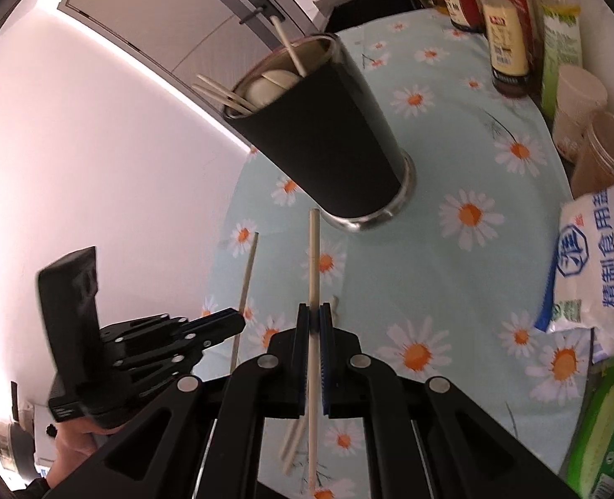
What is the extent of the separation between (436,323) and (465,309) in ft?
0.090

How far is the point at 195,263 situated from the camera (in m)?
1.523

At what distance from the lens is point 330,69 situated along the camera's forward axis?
126 mm

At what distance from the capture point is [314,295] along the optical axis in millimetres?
126

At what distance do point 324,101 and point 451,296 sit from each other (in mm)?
177

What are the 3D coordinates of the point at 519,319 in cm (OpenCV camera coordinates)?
(16.8, 5.6, 14.5)

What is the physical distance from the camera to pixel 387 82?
32.0 centimetres

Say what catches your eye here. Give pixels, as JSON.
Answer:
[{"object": "pale chopstick", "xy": [314, 257]}]

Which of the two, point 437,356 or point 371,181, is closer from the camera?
point 437,356

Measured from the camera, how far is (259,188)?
385mm

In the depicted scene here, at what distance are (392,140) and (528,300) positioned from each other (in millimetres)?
182

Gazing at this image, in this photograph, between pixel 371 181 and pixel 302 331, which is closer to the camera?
pixel 302 331

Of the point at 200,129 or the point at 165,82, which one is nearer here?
the point at 165,82

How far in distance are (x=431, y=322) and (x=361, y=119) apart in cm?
16.8

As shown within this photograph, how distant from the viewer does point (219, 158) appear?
162.6cm

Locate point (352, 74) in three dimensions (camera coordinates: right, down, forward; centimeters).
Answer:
(3.0, -11.8, 14.1)

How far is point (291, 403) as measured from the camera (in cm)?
6.4

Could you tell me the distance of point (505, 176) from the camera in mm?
185
